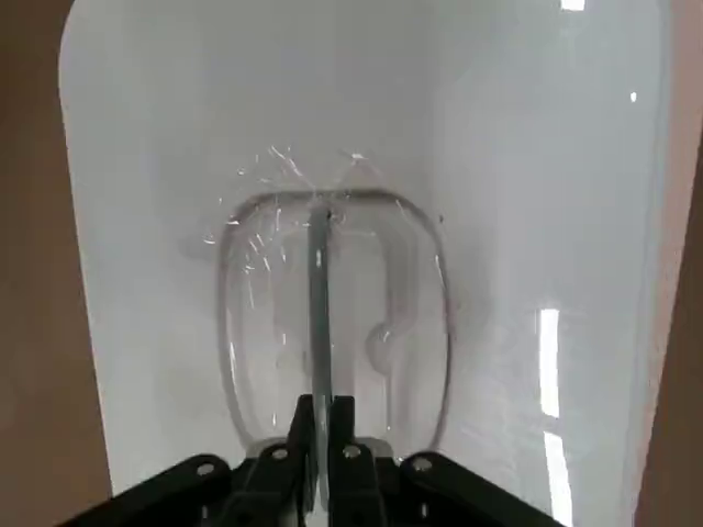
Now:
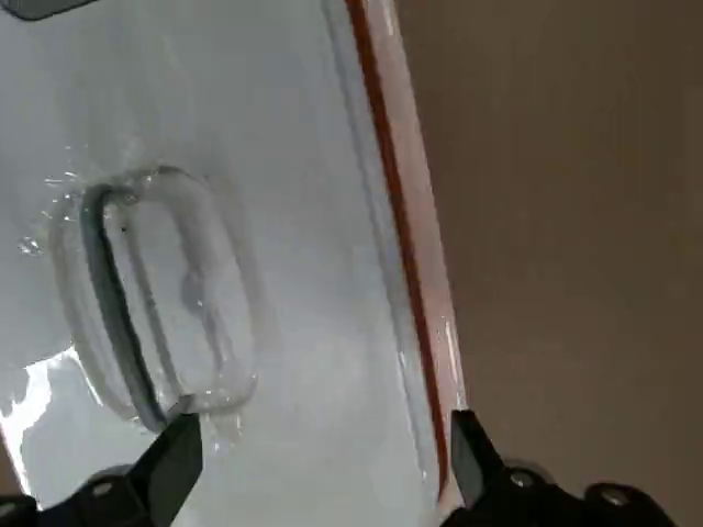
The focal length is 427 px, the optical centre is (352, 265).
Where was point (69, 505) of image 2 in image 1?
on the gripper
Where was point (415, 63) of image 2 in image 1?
out of view
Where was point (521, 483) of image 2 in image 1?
on the gripper
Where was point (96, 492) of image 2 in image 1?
on the gripper
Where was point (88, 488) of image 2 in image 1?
on the gripper
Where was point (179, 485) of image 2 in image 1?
on the gripper
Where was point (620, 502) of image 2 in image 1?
on the gripper
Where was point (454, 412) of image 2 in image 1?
on the gripper
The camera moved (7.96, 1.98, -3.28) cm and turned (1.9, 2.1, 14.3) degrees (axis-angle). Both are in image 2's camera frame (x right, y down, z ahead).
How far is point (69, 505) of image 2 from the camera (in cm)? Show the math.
Same point in image 1: it moves with the camera, so can't triangulate
Depth by eye ≈ 9.2 cm
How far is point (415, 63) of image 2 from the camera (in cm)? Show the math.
Same point in image 1: out of view, so can't triangulate
Depth by eye ≈ 17.9 cm
